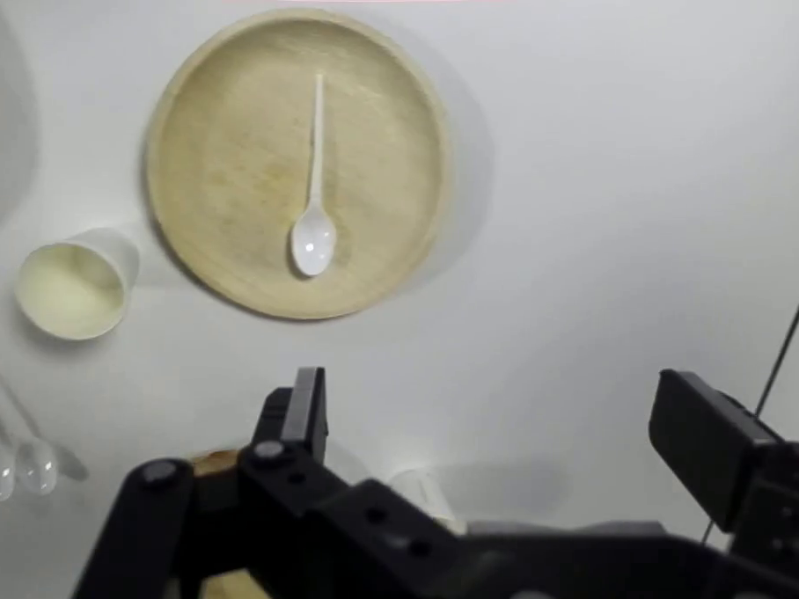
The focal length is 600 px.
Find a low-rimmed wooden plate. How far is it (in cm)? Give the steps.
Position in the image: (236, 175)
Edge pixels: (167, 86), (433, 243)
Size in the image = sqrt((433 - 167)^2 + (243 - 86)^2) = 309 px
True size ≈ 24.5 cm
Depth = focal length * true size / size in the image = 600 * 24.5 / 309 = 47.6 cm
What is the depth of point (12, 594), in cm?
65.5
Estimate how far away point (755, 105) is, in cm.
53.4
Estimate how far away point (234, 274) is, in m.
0.532
